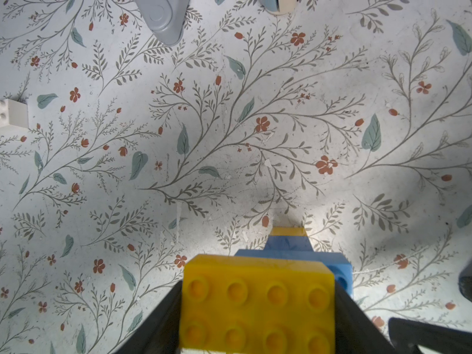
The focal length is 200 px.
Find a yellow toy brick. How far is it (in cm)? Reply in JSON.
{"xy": [258, 305], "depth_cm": 7.8}
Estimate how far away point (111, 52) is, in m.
0.245
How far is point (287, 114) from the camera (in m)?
0.205
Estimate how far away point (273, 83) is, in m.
0.210
